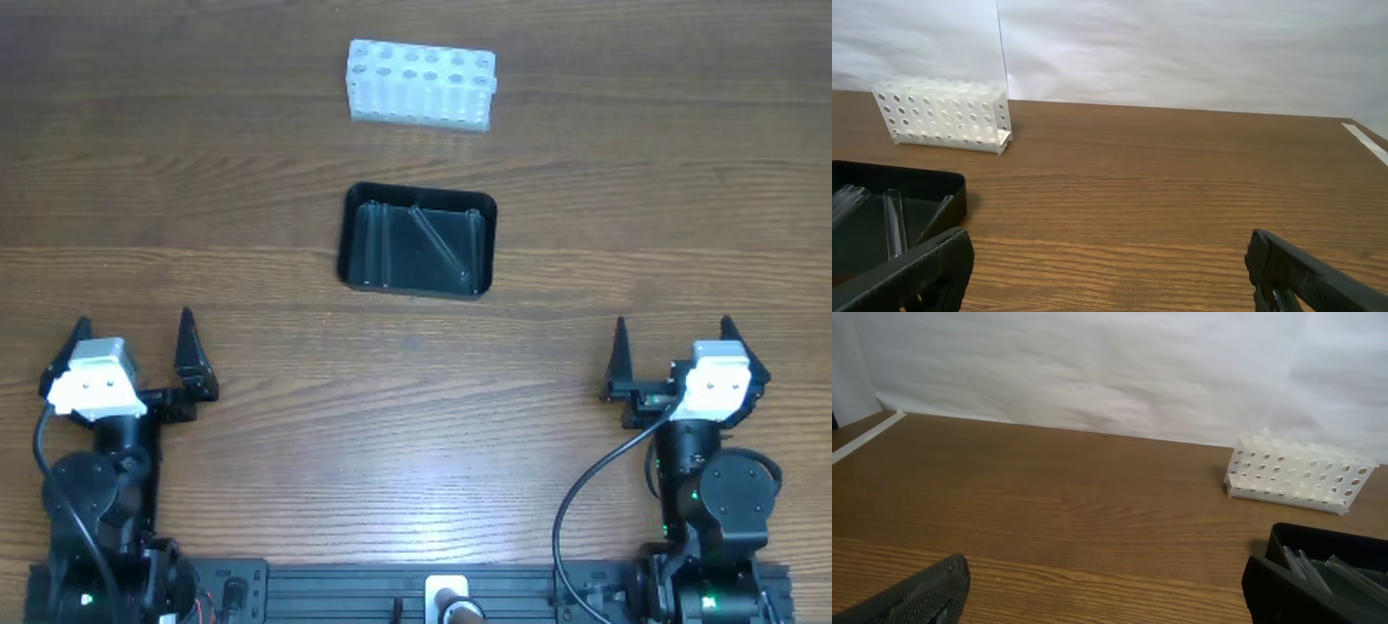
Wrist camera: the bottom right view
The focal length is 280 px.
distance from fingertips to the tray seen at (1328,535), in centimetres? Around 35.5cm
